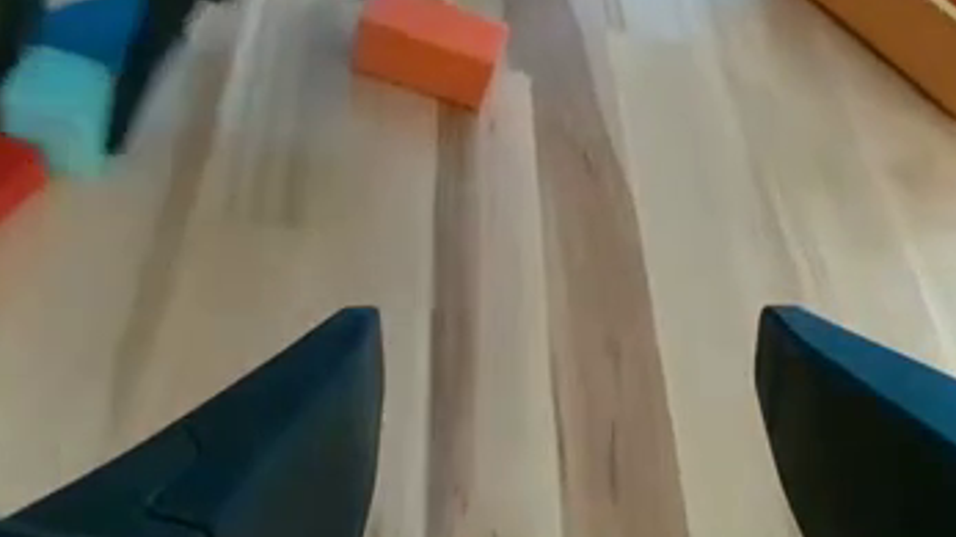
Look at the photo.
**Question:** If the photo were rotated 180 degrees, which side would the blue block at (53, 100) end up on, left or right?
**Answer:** right

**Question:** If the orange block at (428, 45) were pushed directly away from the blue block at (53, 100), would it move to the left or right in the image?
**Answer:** right

